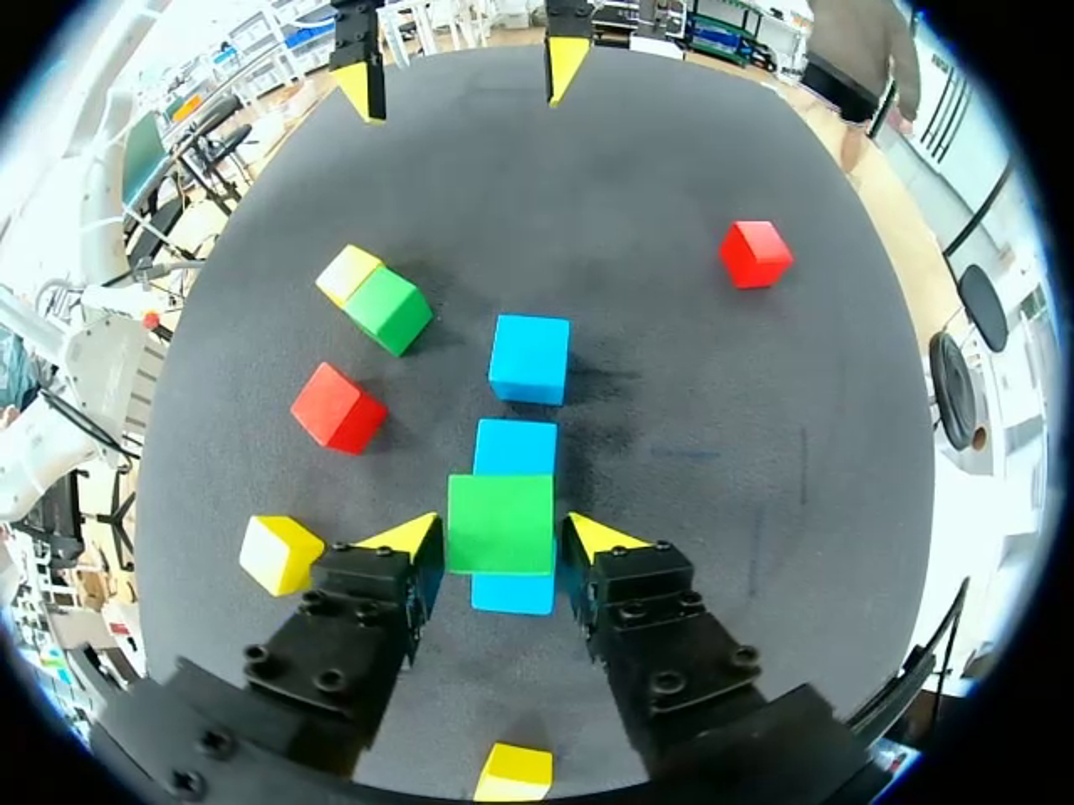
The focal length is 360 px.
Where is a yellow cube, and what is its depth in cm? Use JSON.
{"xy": [277, 554], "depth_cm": 12.3}
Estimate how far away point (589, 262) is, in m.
0.187
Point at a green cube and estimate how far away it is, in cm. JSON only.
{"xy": [497, 512], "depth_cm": 9.3}
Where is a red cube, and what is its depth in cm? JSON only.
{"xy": [333, 410], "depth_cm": 14.2}
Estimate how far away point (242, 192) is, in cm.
117.6
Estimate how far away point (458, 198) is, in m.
0.214
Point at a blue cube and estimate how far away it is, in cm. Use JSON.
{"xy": [527, 369], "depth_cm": 14.0}
